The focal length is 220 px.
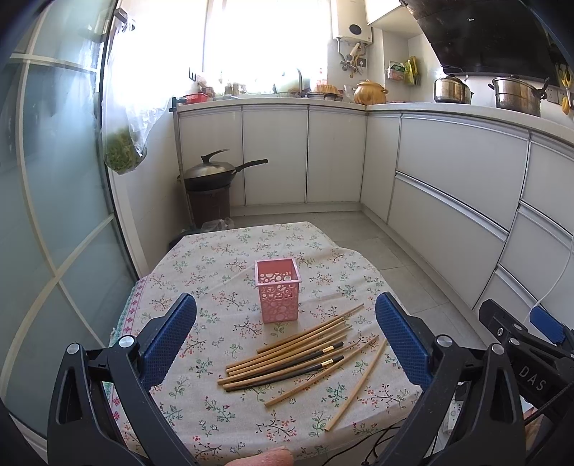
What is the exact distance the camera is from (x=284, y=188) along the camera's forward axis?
4.658 feet

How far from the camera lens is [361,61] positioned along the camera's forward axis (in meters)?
1.45

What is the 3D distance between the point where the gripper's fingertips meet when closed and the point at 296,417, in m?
0.24

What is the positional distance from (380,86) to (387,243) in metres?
1.01

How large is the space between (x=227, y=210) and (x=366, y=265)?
883mm

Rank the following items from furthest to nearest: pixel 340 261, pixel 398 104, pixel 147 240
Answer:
pixel 398 104 > pixel 147 240 > pixel 340 261

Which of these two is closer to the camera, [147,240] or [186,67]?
[147,240]

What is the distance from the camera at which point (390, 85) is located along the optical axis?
132.6 cm

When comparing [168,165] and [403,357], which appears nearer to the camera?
[403,357]

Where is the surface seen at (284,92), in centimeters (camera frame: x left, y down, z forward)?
(1.8, -109.6, 145.5)

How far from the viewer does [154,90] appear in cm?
34.8

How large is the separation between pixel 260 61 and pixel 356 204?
1.48 meters

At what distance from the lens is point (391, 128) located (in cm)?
101.2

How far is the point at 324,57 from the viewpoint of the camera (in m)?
1.45

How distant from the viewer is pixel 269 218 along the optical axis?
1.45 m

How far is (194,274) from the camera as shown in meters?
0.52

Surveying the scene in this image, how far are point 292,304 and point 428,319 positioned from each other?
0.63 meters

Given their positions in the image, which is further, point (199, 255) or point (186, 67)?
point (186, 67)

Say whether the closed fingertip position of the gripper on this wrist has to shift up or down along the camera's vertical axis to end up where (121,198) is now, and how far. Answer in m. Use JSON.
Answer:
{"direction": "up", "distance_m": 0.126}

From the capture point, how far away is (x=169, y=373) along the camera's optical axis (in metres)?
0.28

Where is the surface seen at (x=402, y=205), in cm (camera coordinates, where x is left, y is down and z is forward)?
(-60.0, -14.9, 103.1)

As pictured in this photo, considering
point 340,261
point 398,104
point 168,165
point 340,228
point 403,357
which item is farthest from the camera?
point 340,228

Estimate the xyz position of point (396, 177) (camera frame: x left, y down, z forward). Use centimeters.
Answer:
(-58.3, -30.4, 105.1)

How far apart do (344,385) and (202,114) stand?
1.40 m

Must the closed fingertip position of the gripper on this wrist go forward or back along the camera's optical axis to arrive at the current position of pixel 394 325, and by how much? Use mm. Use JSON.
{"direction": "back", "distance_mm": 43}

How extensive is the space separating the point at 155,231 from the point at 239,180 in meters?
0.65

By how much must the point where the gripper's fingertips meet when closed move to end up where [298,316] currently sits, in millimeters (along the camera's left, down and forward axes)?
(-22, 126, 282)
